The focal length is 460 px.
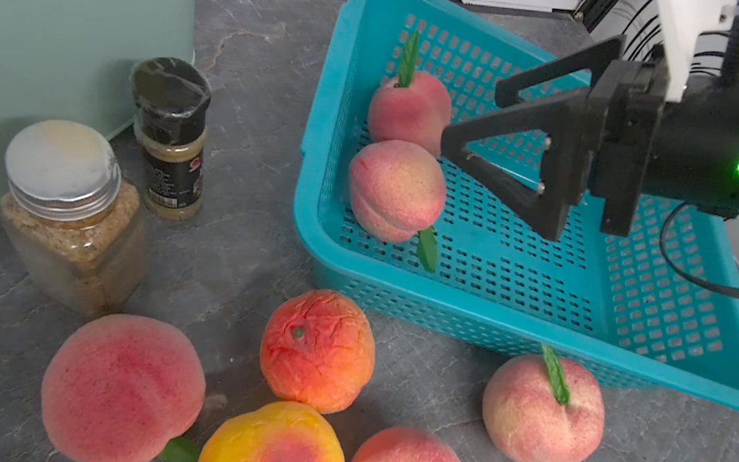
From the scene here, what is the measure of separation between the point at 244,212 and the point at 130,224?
12.1 centimetres

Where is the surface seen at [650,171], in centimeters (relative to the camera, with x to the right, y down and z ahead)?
(13.7, -2.7, 22.8)

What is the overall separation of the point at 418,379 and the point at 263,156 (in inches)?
8.30

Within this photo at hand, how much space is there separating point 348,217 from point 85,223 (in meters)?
0.207

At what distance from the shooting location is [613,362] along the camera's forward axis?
279 millimetres

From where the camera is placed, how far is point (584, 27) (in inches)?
29.80

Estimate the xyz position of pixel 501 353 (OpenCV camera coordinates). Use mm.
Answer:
(110, 97, 381)

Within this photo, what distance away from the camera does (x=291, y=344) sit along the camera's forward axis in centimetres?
26.0

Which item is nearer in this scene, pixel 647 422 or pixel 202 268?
pixel 202 268

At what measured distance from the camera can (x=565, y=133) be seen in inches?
8.40

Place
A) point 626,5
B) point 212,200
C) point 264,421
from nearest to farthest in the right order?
point 264,421, point 212,200, point 626,5

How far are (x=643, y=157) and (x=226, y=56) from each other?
0.352 meters

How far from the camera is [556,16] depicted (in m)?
0.741

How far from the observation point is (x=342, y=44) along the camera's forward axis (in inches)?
12.84

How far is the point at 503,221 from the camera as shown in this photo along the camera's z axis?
452 mm

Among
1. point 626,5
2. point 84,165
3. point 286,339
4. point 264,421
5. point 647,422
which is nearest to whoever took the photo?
point 84,165

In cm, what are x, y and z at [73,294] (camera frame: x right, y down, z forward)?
(-16.6, 3.4, 25.4)

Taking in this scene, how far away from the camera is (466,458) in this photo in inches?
12.92

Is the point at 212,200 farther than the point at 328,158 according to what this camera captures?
Yes

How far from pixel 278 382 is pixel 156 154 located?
0.144 meters

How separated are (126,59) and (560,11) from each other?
0.699 meters

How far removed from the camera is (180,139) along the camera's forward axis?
264mm
